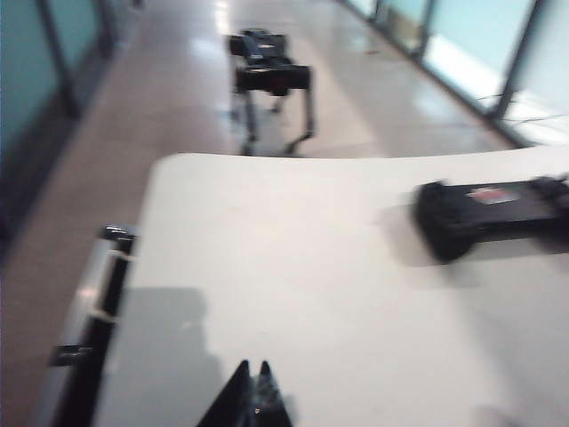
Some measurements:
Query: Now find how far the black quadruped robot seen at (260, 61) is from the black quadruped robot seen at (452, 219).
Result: Around 147.0 cm
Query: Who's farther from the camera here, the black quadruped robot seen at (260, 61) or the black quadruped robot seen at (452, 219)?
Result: The black quadruped robot seen at (260, 61)
